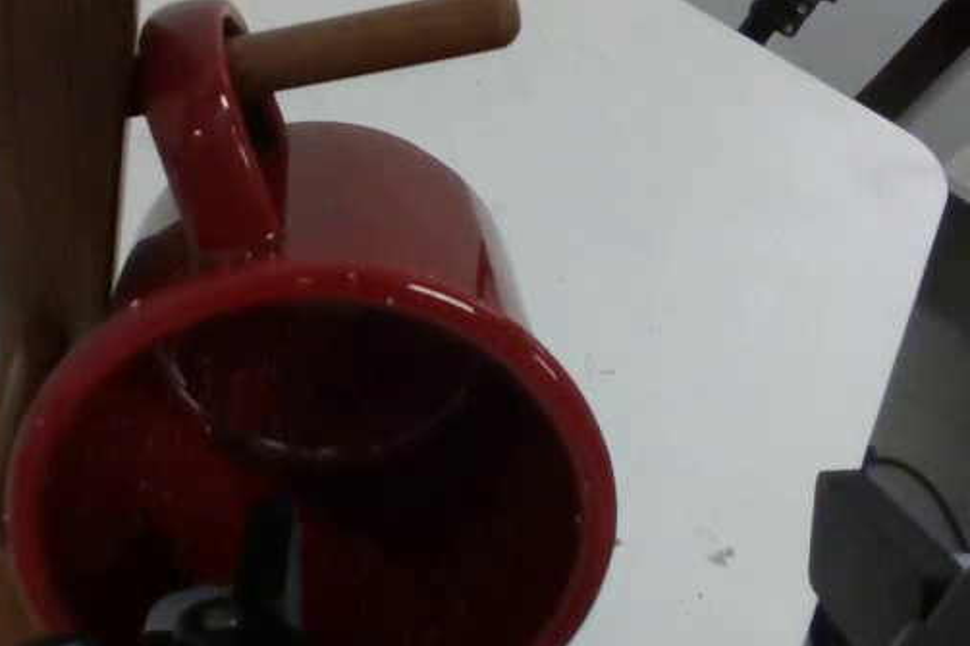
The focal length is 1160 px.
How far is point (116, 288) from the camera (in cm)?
21.9
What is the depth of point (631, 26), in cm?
61.3
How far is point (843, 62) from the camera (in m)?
1.081
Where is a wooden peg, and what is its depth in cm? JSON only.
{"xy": [392, 31], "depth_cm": 17.1}
